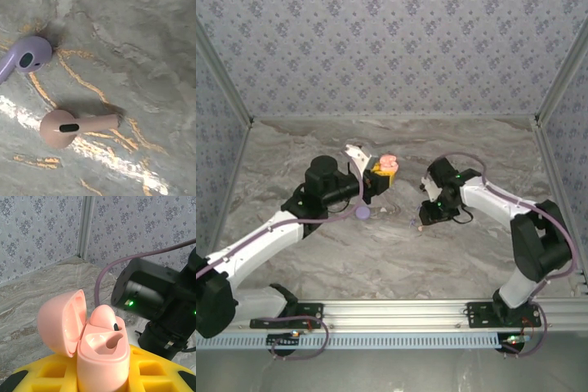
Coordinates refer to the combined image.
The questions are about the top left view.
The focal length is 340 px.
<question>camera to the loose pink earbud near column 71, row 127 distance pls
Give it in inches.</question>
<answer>Close to 5.2 in.</answer>
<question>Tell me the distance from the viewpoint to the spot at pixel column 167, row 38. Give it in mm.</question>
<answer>126 mm from the camera.</answer>
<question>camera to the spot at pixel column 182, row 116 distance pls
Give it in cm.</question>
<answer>13.4 cm from the camera.</answer>
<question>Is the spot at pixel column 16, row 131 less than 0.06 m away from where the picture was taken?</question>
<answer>Nope.</answer>
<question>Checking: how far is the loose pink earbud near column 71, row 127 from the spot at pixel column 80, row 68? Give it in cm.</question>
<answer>They're about 2.5 cm apart.</answer>
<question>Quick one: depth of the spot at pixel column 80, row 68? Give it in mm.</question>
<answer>The spot at pixel column 80, row 68 sits about 137 mm away.</answer>
